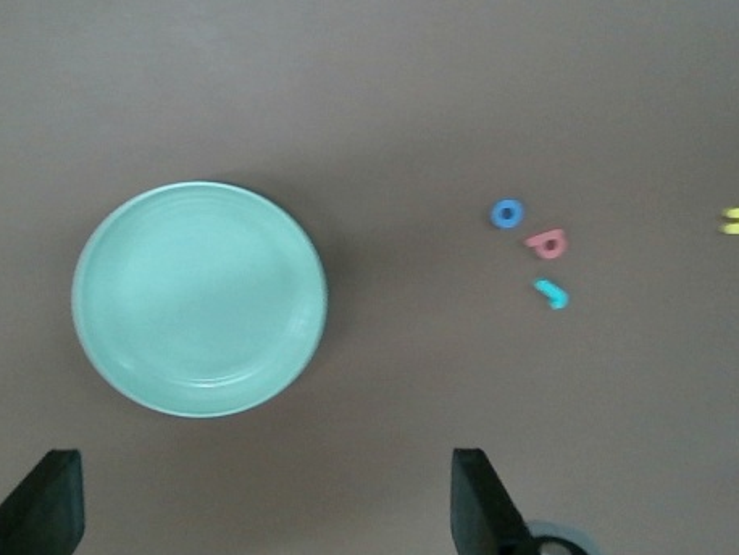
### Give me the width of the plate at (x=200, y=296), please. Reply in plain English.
0.201m

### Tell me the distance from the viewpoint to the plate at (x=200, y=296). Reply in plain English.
0.520m.

